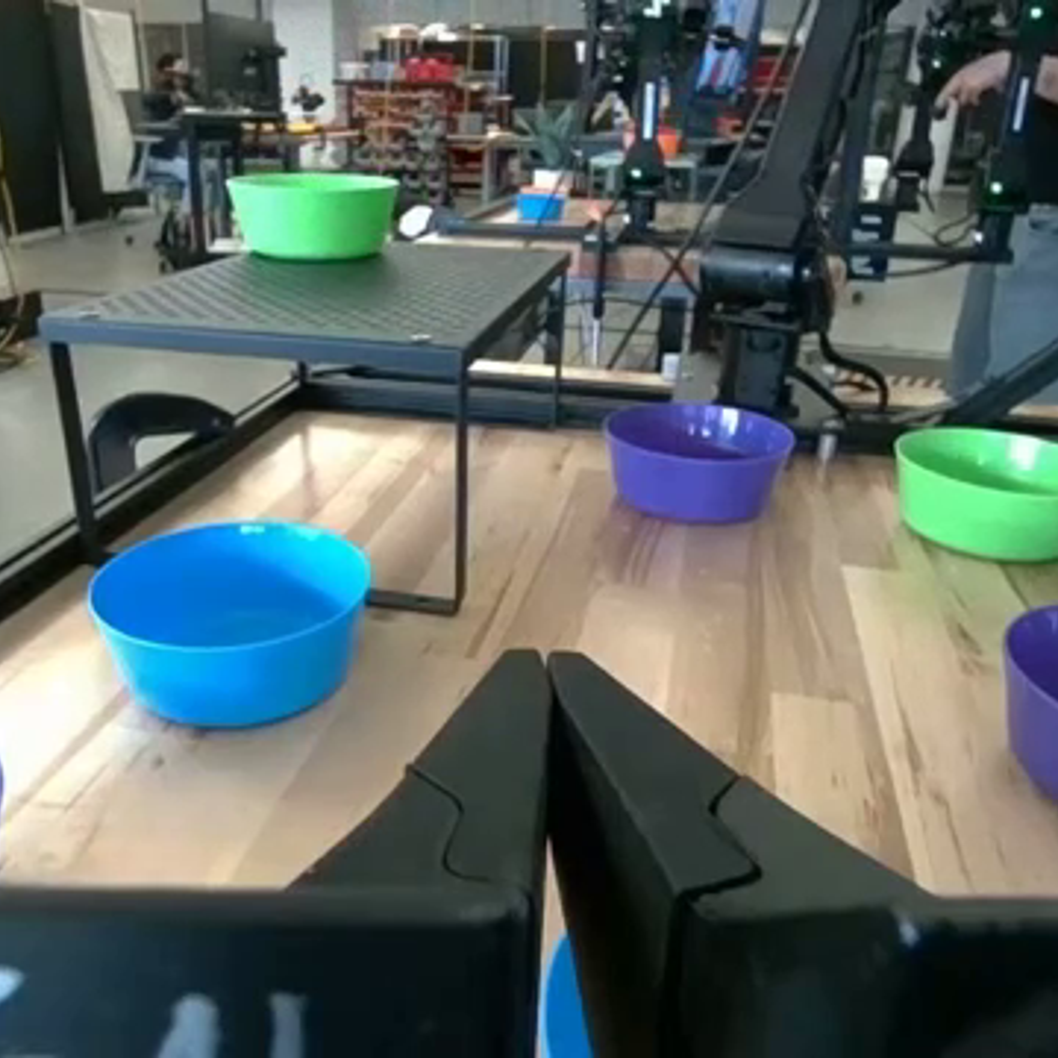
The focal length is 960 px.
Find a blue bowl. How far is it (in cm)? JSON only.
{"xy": [224, 601], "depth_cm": 46.0}
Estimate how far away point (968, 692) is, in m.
0.421
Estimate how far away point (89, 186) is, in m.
4.194
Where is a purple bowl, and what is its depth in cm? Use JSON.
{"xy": [703, 480], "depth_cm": 56.6}
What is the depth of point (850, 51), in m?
0.663
